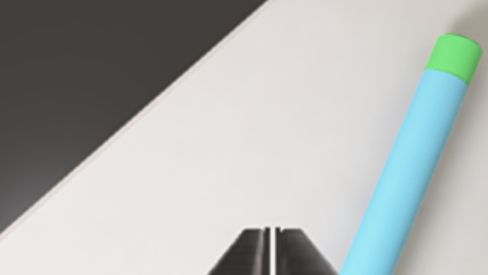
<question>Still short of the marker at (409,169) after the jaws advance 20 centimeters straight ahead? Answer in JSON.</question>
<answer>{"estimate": false}</answer>
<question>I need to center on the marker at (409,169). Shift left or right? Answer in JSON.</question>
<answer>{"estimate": "right"}</answer>
